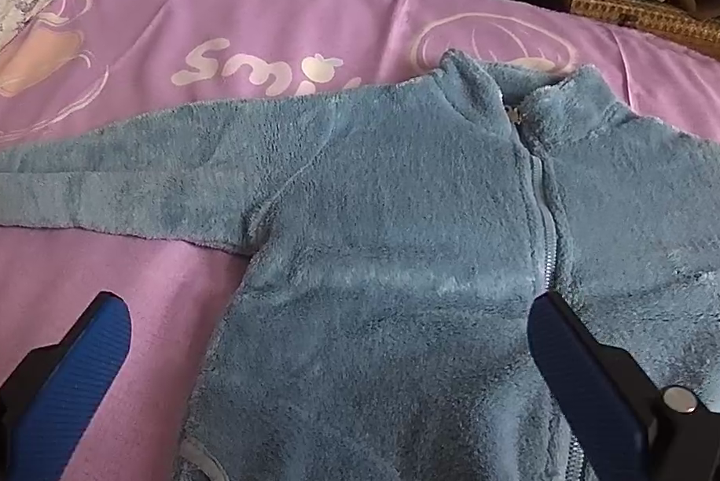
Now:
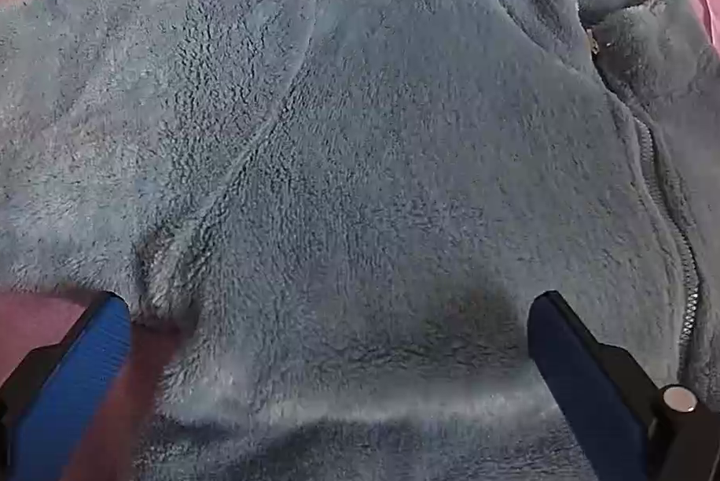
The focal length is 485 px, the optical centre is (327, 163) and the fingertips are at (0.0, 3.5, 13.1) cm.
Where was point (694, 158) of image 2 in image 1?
[580, 175]
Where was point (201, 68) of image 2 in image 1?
[274, 143]
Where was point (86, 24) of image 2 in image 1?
[211, 122]
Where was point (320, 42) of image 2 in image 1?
[337, 131]
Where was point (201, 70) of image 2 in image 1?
[274, 144]
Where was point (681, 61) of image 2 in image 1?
[585, 117]
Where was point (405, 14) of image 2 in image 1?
[387, 113]
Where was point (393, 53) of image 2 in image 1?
[378, 134]
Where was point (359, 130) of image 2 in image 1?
[353, 168]
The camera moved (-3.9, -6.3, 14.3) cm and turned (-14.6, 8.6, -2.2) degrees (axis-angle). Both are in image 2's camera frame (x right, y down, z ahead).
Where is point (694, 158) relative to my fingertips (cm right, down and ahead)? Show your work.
In image 1: (580, 175)
Lens distortion: too large to triangulate
Estimated depth ~ 17.3 cm
Right of the camera ~ 16.6 cm
Down from the camera ~ -0.2 cm
Offset = (right, down, depth) - fingertips = (16.6, -0.2, 17.3) - (0.0, 3.5, 13.1) = (16.6, -3.7, 4.2) cm
If I closed now, would that point be between the fingertips? no
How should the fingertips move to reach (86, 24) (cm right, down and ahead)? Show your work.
In image 1: (211, 122)
Lens distortion: too large to triangulate
Estimated depth ~ 15.8 cm
Right of the camera ~ -8.9 cm
Down from the camera ~ -5.1 cm
Offset = (right, down, depth) - fingertips = (-8.9, -5.1, 15.8) - (0.0, 3.5, 13.1) = (-8.9, -8.6, 2.7) cm
If I closed now, would that point be between the fingertips? no
